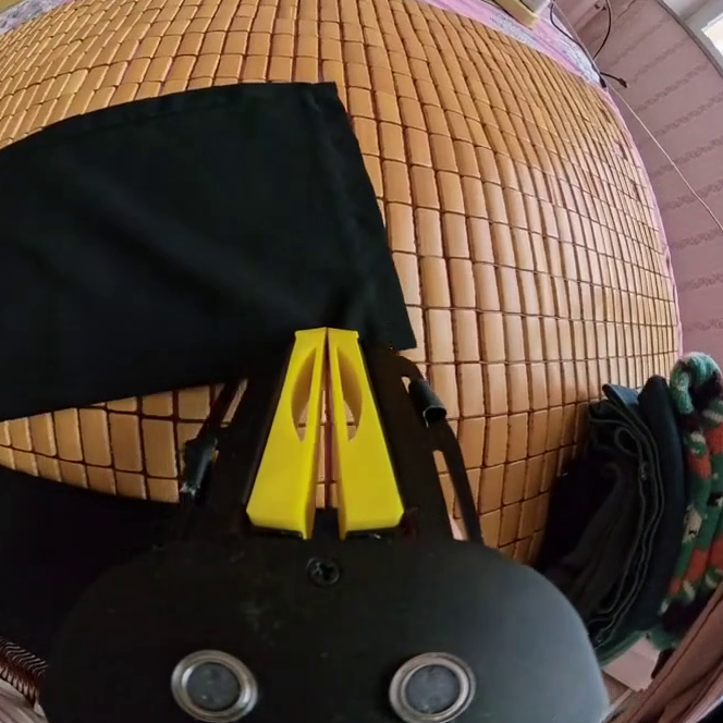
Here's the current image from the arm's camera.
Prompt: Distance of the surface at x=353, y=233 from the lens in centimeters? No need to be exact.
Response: 19

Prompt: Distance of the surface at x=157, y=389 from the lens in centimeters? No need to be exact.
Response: 16

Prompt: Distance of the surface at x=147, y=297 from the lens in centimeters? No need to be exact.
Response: 15

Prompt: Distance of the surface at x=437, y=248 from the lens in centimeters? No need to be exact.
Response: 21

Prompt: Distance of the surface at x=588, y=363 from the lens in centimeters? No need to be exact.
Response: 26

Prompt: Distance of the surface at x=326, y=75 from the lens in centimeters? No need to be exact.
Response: 19

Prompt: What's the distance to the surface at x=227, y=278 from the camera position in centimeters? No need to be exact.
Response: 16

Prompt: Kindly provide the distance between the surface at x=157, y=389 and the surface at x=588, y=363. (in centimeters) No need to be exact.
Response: 37

